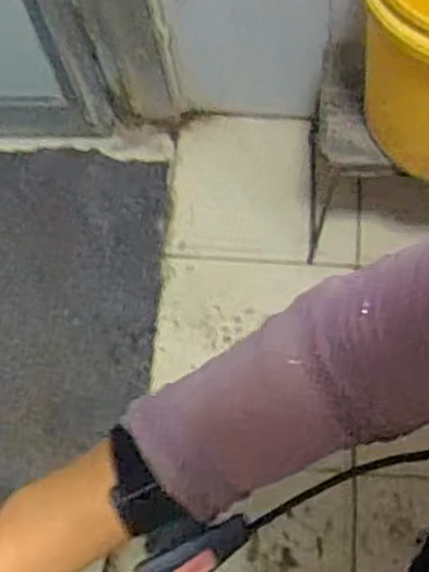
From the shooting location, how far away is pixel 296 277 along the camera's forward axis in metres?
1.092

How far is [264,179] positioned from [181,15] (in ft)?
0.965

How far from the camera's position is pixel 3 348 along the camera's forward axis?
106.2 centimetres

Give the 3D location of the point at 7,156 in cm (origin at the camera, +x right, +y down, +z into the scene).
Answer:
(-33.0, -20.8, 122.2)

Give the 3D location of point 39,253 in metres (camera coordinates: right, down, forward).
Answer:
(-0.256, -0.050, 1.139)

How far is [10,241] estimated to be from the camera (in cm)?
115.2

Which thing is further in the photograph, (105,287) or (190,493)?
(105,287)

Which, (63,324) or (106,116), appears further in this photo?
(106,116)

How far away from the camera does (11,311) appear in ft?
3.582

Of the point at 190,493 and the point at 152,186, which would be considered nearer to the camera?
the point at 190,493

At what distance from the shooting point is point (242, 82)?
3.804ft

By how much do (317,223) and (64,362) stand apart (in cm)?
39.8

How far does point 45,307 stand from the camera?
3.599 feet

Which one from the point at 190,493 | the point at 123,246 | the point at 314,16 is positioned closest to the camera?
the point at 190,493

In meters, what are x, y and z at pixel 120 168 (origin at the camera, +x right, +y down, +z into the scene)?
(-0.148, -0.187, 1.199)

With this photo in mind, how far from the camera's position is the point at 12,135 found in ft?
4.031

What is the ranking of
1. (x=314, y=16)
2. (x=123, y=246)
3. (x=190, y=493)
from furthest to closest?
(x=123, y=246), (x=314, y=16), (x=190, y=493)

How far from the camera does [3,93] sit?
1.171 meters

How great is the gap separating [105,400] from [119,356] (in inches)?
2.54

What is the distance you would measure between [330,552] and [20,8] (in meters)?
0.819

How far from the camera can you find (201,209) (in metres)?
1.173

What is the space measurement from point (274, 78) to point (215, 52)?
10.3 cm
